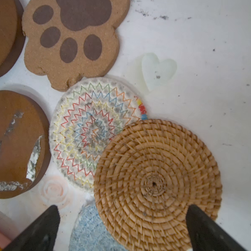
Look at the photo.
Query: The rattan coaster located at x=156, y=184 is on the left or the right of the end effector?
Result: Right, no doubt.
Query: So how far away from us is the rattan coaster located at x=156, y=184 in this picture? Measure in cm.
Result: Estimated at 12.2 centimeters.
